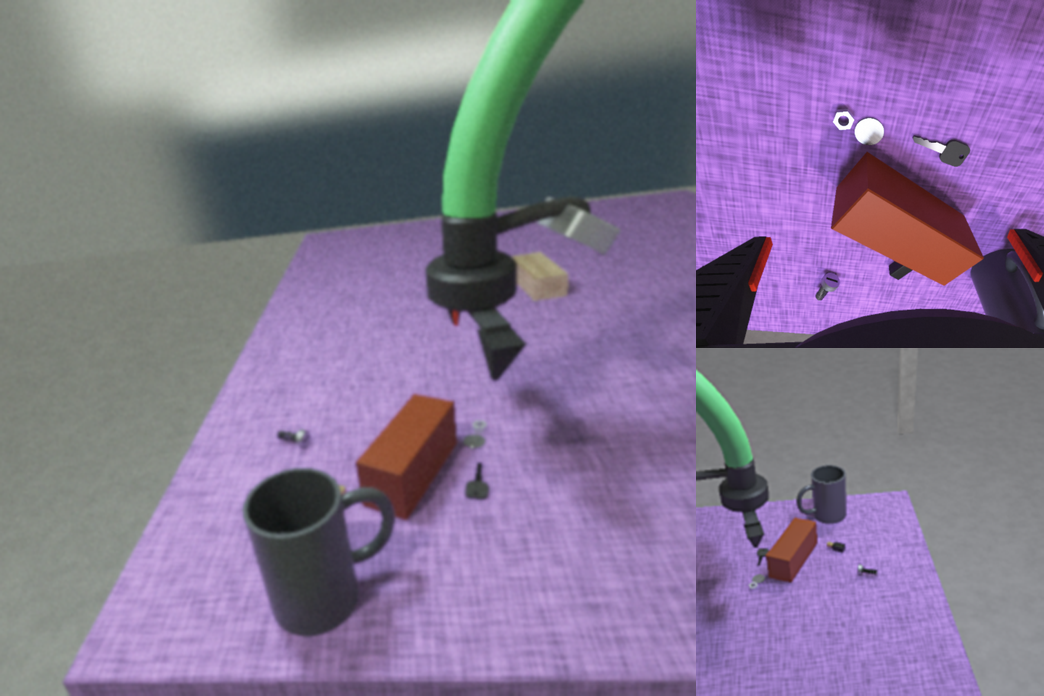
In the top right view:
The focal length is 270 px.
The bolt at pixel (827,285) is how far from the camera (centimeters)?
28 centimeters.
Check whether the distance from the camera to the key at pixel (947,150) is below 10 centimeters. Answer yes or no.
No.
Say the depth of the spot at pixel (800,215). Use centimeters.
25 centimeters.
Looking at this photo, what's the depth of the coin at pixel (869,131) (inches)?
8 inches.
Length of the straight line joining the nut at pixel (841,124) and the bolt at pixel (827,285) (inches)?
7 inches.
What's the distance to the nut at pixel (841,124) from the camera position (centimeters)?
20 centimeters.
